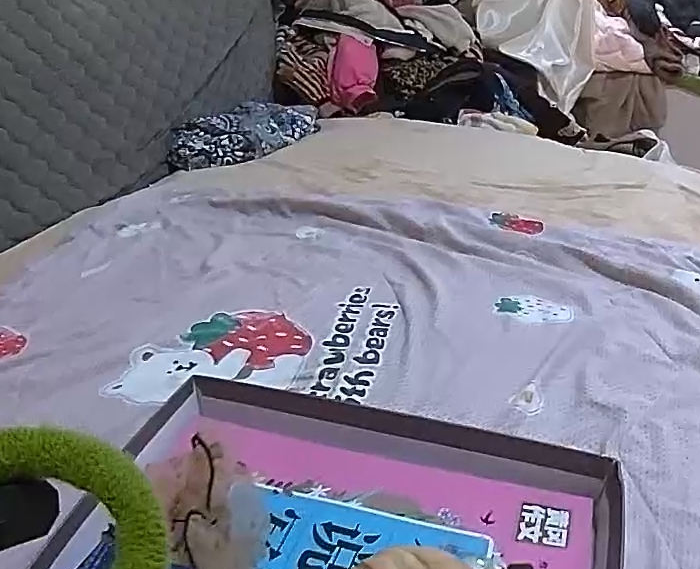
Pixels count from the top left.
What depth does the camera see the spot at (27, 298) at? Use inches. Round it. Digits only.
25
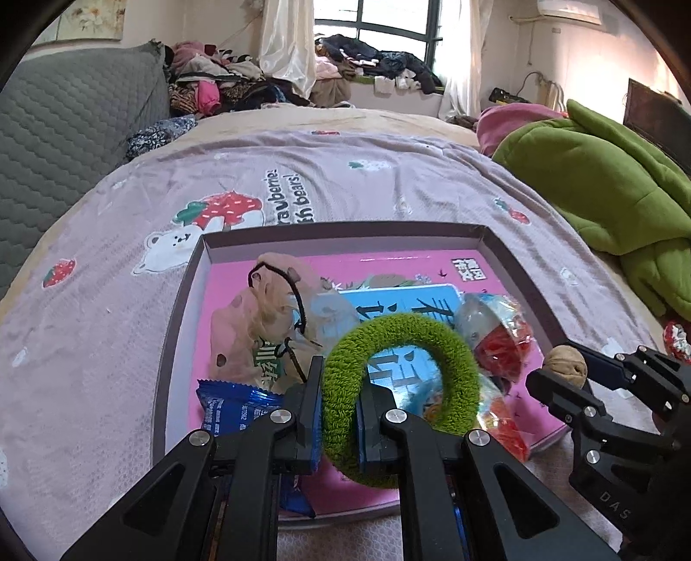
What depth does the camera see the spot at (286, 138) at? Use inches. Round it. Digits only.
20
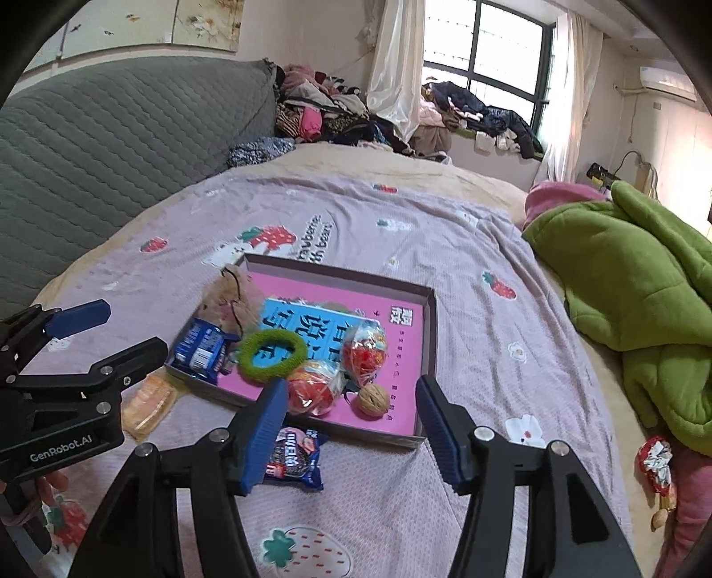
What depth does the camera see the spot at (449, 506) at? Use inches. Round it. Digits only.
8
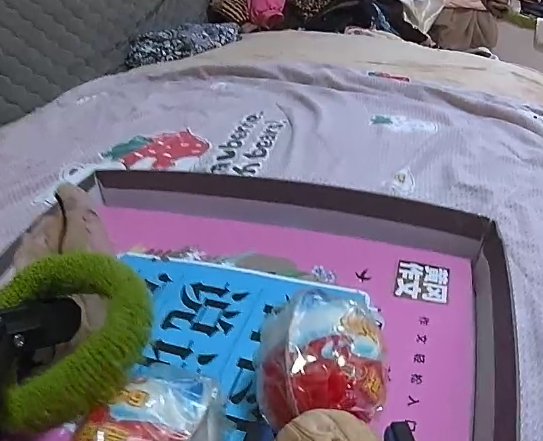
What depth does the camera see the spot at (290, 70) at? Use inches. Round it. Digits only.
26
